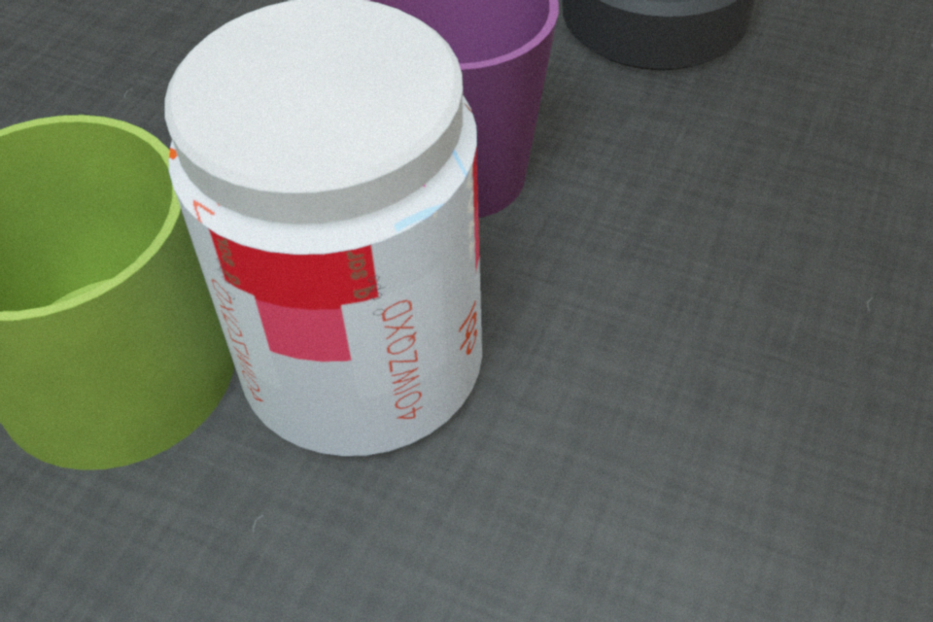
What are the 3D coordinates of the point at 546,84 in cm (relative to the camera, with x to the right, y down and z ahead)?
(3.5, -9.9, 46.0)

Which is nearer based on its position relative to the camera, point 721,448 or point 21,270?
point 721,448

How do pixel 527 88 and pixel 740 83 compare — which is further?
pixel 740 83

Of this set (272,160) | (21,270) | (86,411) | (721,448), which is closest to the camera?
(272,160)

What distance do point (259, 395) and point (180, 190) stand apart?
80 millimetres

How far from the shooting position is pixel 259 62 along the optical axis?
0.910 feet

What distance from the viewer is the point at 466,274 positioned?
305mm

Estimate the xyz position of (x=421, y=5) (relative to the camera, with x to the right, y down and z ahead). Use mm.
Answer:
(-17, -114, 391)

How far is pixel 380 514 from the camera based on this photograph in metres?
0.330

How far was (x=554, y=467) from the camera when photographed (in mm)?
339

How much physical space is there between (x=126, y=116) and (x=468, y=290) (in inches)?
8.62

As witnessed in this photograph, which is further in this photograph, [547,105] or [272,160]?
[547,105]

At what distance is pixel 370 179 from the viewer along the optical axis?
251 mm

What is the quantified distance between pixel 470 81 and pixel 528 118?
0.039 metres

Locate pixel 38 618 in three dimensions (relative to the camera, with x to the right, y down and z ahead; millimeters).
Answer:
(-127, 92, 312)

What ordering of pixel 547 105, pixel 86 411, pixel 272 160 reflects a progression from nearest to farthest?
pixel 272 160 → pixel 86 411 → pixel 547 105

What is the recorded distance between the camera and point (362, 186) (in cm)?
25.2

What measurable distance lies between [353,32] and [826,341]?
19.8cm

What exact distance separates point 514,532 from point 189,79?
16.4 cm

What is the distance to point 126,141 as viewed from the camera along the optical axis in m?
0.333

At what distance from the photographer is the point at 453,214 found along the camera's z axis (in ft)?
0.914

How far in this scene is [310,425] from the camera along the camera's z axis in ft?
1.070

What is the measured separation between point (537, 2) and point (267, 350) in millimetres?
164
